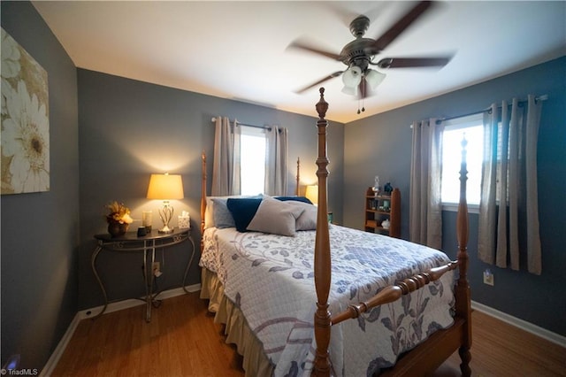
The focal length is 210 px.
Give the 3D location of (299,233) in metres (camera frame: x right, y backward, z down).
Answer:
(0.17, -2.16, 0.46)

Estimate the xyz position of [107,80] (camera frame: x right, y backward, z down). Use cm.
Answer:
(-185, -223, -113)

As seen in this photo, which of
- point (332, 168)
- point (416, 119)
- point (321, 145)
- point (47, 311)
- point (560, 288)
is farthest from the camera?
point (332, 168)

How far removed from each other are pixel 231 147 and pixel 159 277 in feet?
5.87

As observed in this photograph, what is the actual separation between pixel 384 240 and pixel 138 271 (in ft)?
8.55

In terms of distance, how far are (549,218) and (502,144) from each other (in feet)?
2.52

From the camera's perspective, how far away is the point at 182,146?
8.59 ft

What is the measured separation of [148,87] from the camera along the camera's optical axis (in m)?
2.43

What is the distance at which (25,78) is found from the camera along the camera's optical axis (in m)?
1.19

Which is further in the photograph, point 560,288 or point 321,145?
point 560,288

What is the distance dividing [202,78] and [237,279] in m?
2.11

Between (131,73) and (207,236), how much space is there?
1.92m

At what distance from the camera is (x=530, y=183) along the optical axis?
1938 mm

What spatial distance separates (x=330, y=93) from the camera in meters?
2.71

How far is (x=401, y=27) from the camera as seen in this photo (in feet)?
3.98

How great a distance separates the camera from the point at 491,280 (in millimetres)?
2250

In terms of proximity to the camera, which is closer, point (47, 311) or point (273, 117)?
point (47, 311)

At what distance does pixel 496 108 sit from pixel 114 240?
3.98 meters

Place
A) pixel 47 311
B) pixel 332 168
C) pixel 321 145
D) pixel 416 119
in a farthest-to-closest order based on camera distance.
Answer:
pixel 332 168 > pixel 416 119 > pixel 47 311 > pixel 321 145

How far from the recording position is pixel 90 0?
1.34 meters

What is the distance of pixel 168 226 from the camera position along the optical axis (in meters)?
2.47

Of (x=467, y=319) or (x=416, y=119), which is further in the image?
(x=416, y=119)

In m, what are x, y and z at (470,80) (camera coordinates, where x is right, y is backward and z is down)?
(2.06, -2.33, -1.18)
